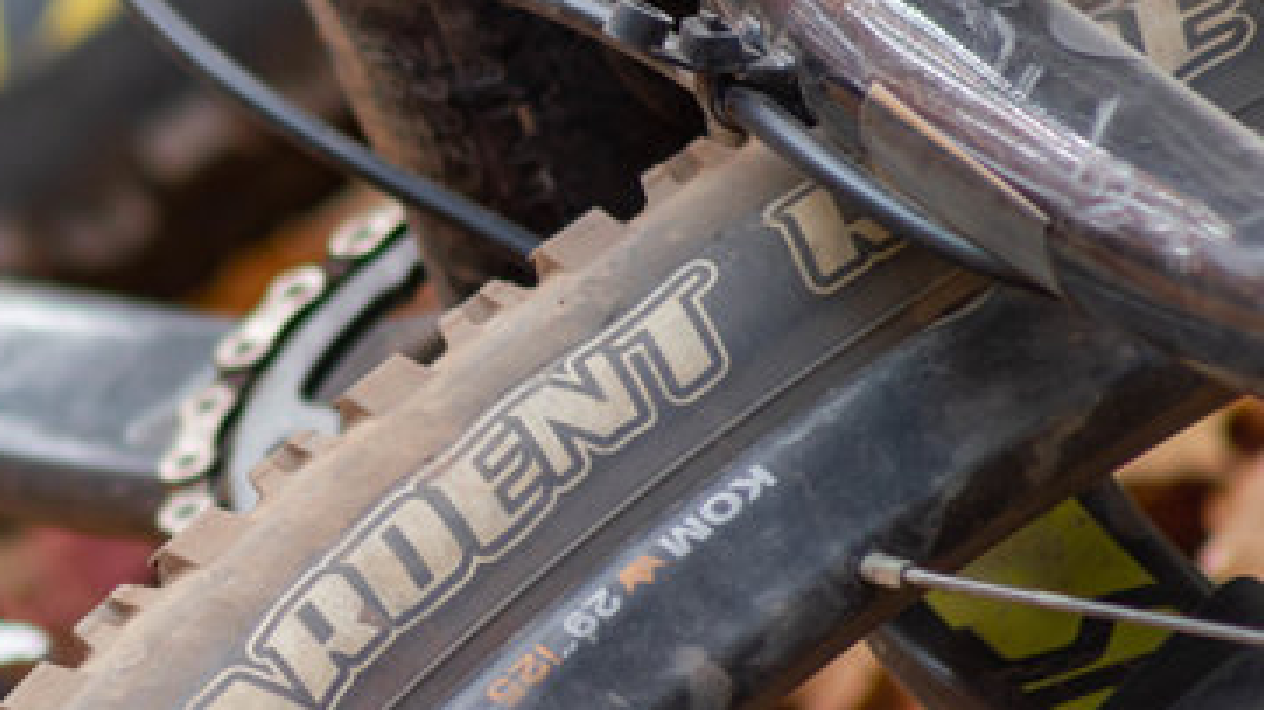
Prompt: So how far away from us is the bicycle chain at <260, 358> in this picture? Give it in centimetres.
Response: 82.0

